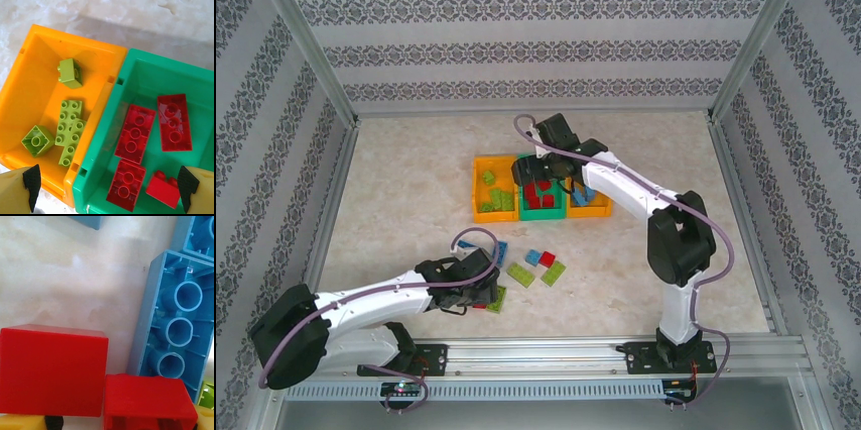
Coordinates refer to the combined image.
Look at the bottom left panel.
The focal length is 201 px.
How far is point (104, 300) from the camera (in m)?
0.104
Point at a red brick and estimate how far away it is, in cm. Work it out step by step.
Pixel: (144, 414)
Endpoints: (104, 416), (195, 423)
Size in pixels = sqrt((195 - 104)^2 + (423 - 416)^2) = 91 px
Real size: about 3.2 cm
Depth = focal length * real size / size in pixels = 201 * 3.2 / 91 = 7.1 cm
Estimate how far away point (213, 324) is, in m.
0.089
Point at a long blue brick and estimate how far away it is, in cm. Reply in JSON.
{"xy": [180, 323], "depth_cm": 9.4}
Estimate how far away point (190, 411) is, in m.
0.068
